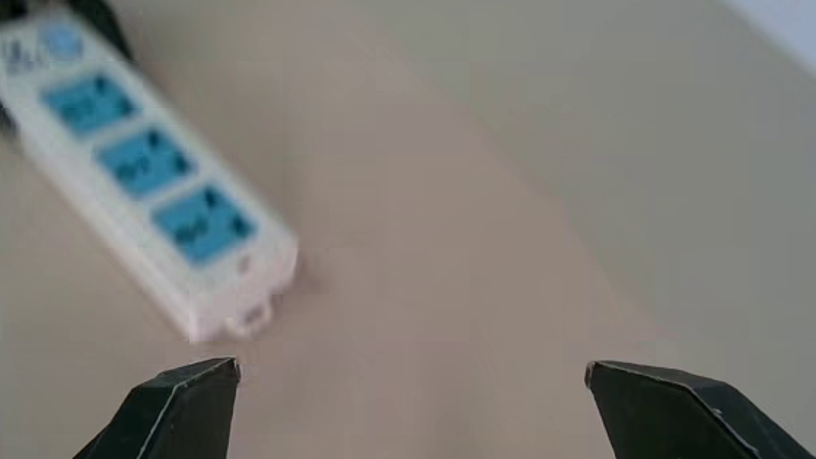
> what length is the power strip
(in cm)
18.5 cm.
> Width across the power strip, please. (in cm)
5.9 cm.
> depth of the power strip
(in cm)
23.3 cm.
